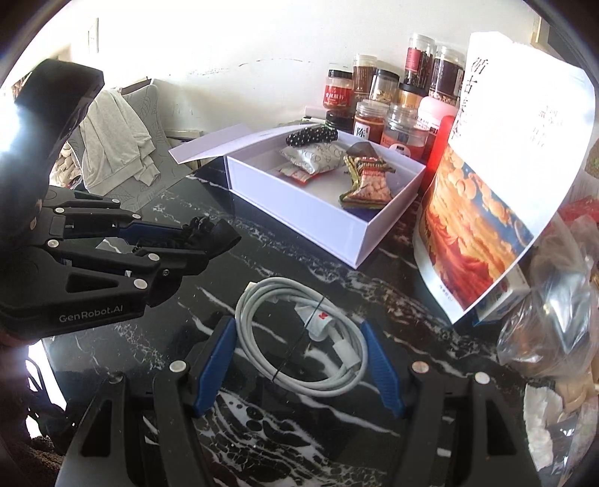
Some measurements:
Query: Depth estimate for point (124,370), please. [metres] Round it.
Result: Around 0.15 m
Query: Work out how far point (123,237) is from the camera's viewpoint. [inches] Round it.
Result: Around 5 in
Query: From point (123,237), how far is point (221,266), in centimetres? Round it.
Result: Around 12 cm
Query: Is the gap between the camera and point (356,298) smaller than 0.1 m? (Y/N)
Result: N
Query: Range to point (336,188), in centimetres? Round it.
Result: Around 34 cm
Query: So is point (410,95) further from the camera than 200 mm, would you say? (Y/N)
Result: Y
